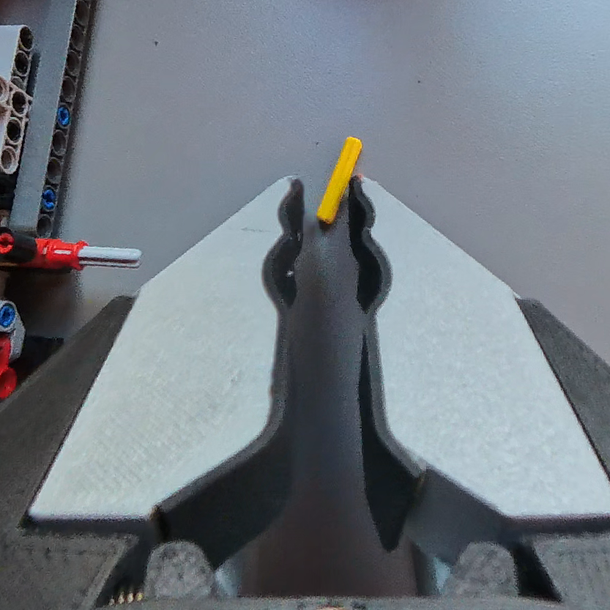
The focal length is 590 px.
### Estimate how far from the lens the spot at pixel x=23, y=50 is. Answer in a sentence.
In camera coordinates, the spot at pixel x=23, y=50 has a depth of 16.7 cm.

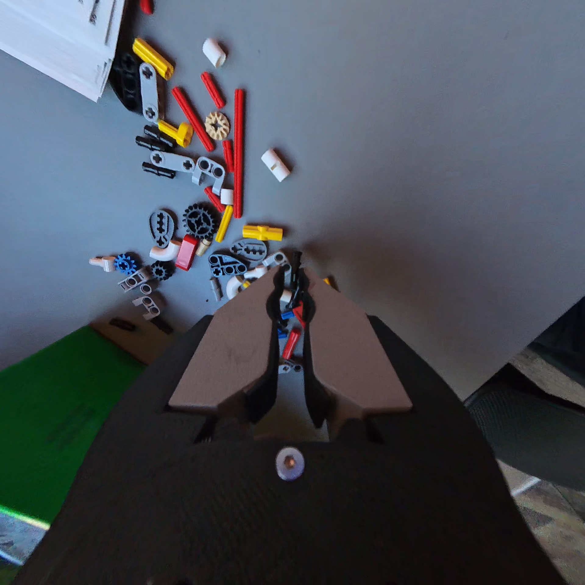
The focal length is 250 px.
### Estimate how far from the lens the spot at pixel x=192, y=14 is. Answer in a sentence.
In camera coordinates, the spot at pixel x=192, y=14 has a depth of 11.5 cm.

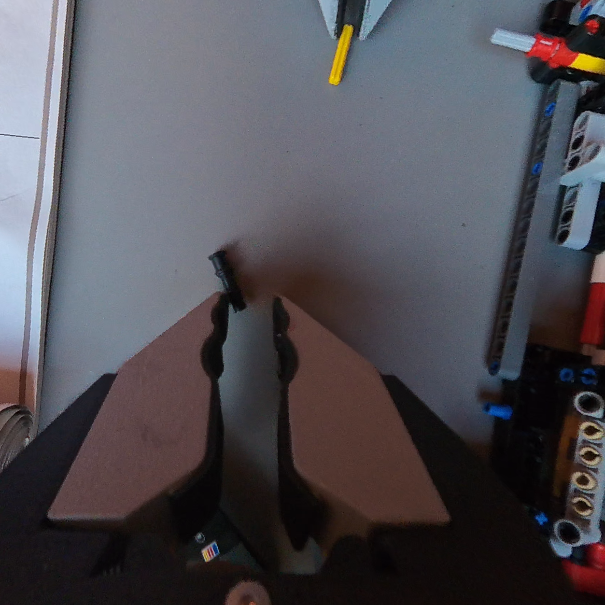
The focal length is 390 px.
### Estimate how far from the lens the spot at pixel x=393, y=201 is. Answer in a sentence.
In camera coordinates, the spot at pixel x=393, y=201 has a depth of 16.9 cm.

